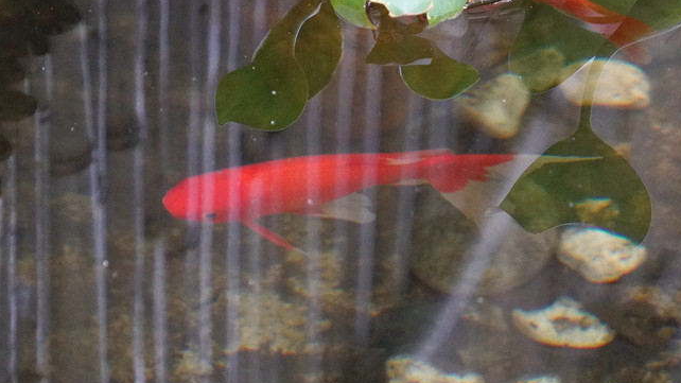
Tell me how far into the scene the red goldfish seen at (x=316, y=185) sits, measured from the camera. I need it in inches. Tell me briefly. Estimated at 29.6 in.
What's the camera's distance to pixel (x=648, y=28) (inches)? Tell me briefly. I'd estimate 32.0 in.
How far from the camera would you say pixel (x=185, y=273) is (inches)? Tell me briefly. It's roughly 28.7 in from the lens.
